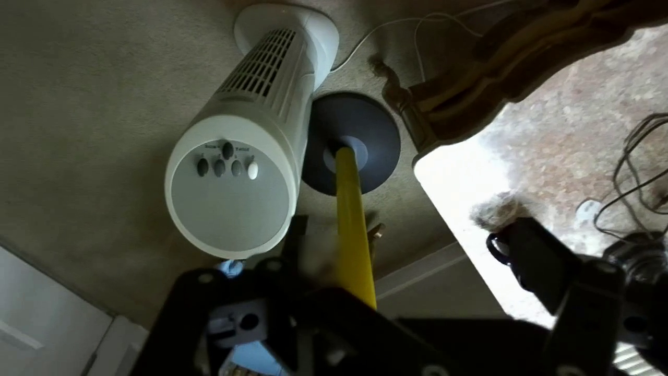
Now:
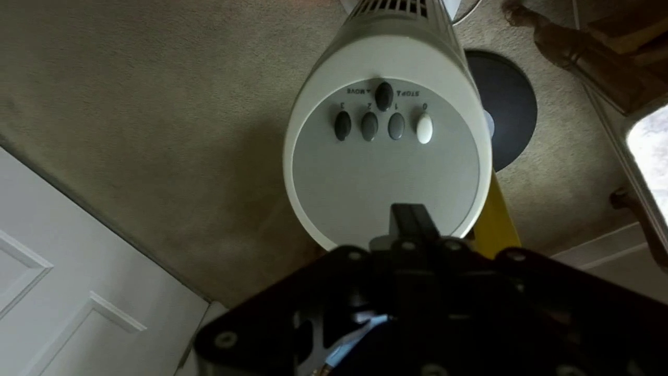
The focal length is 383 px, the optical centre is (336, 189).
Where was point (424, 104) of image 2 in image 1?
[252, 156]
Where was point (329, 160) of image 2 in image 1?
[195, 188]
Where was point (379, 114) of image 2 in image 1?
[225, 160]
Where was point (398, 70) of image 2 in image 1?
[236, 135]
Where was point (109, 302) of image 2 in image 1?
[2, 322]
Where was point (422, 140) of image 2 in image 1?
[251, 177]
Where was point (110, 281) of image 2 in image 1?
[1, 300]
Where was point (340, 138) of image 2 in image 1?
[201, 175]
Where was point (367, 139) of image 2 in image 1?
[218, 176]
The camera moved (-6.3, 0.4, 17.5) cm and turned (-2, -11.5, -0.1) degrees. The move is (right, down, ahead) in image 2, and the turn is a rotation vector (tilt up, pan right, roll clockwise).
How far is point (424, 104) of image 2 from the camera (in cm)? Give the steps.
Match in image 1: (252, 156)
Lens distortion: small
With the camera's turn undone = (252, 156) rotated by (2, 11.5, 0.1) degrees = (330, 143)
Disparity in x = 330 − 424 = -94 px
Pixels from centre = 330 − 336 = -6 px
Depth = (focal length × move right − pixels from centre × move ahead) / disparity = (383 × (-6.3) − (-6) × 17.5) / (-94) = (-2412.9 − (-105)) / (-94) = -2307.9 / (-94) = 24.6 cm
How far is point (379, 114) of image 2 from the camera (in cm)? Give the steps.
Match in image 1: (225, 160)
Lens distortion: small
With the camera's turn undone = (225, 160) rotated by (2, 11.5, 0.1) degrees = (305, 148)
Disparity in x = 305 − 379 = -74 px
Pixels from centre = 305 − 336 = -31 px
Depth = (focal length × move right − pixels from centre × move ahead) / disparity = (383 × (-6.3) − (-31) × 17.5) / (-74) = (-2412.9 − (-542.5)) / (-74) = -1870.4 / (-74) = 25.3 cm
